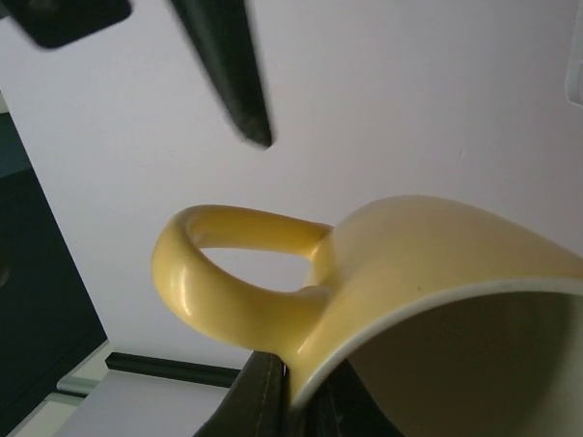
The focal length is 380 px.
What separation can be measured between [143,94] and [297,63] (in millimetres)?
248

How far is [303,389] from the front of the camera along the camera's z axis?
6.6 cm

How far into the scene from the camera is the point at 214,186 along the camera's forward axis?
0.603 metres

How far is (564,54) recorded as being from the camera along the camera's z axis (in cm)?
42.3

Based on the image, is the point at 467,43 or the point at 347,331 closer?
the point at 347,331

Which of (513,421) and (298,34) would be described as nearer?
(513,421)

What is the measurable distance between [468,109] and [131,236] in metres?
0.588

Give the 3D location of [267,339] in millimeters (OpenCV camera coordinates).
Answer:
(-4, 23, 71)

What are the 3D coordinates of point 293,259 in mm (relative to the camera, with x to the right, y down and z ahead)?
(4, 68, 615)

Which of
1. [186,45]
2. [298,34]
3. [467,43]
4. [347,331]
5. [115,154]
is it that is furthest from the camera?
[115,154]

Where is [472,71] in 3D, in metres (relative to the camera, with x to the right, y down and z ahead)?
(0.217, -0.176, 0.452)

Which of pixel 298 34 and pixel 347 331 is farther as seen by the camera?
pixel 298 34

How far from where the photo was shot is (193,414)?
719 mm

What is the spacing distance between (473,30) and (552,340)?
42.9 centimetres

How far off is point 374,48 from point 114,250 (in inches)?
22.78

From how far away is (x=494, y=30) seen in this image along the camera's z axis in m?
0.430

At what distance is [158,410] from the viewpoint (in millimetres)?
735

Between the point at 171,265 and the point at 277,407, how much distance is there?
33 millimetres

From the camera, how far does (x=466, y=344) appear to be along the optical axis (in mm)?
127

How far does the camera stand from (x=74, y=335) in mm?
1031

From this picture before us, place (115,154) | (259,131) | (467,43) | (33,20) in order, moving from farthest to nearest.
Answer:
(115,154)
(467,43)
(33,20)
(259,131)

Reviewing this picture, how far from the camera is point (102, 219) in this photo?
0.697 m

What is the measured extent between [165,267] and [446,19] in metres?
0.480
